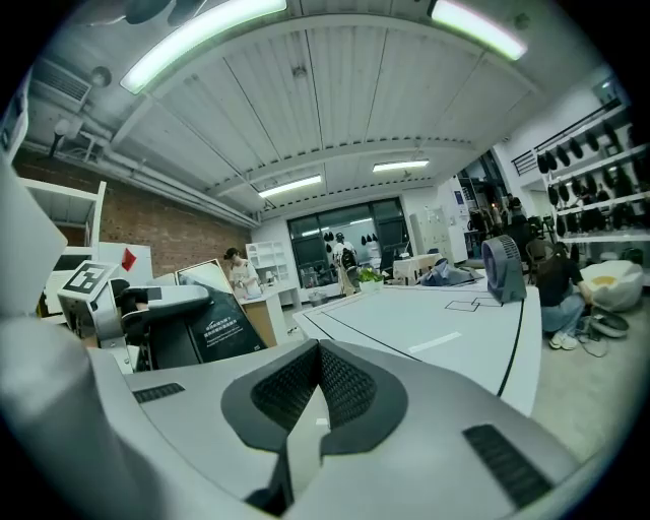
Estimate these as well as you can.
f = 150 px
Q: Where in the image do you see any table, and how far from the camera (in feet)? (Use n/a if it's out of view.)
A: <446, 325>, 1.0 ft
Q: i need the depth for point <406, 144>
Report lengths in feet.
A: 7.1
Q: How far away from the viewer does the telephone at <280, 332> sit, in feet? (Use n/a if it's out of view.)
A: n/a
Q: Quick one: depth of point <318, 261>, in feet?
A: 15.1
